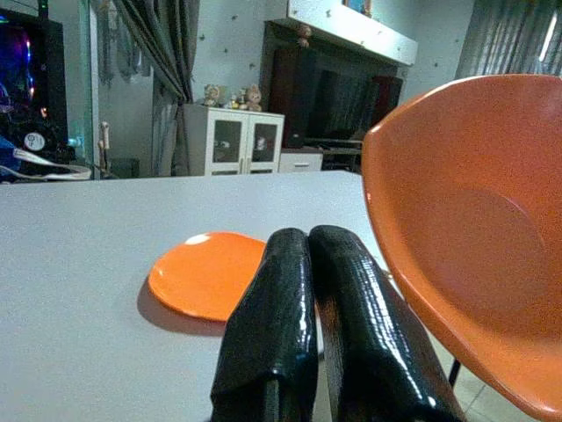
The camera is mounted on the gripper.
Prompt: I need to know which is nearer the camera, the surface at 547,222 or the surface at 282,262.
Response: The surface at 282,262.

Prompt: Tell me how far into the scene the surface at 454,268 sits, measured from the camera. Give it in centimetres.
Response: 24.3 centimeters.

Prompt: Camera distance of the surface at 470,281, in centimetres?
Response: 24.0 centimeters.

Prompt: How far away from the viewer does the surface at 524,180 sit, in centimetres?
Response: 27.6 centimeters.

